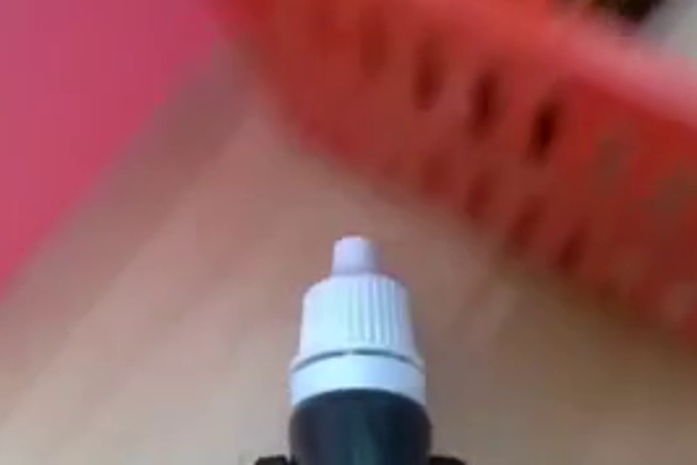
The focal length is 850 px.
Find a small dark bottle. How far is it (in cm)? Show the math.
Location: (356, 429)
Edge pixels: (293, 414), (426, 414)
Apparent size = 426 − 293 = 133 px
Real size ≈ 1.4 cm
Distance = focal length × real size / apparent size = 850 × 1.4 / 133 = 8.9 cm
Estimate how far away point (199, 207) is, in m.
0.118
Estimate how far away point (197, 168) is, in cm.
12.0
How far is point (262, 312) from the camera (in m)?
0.112
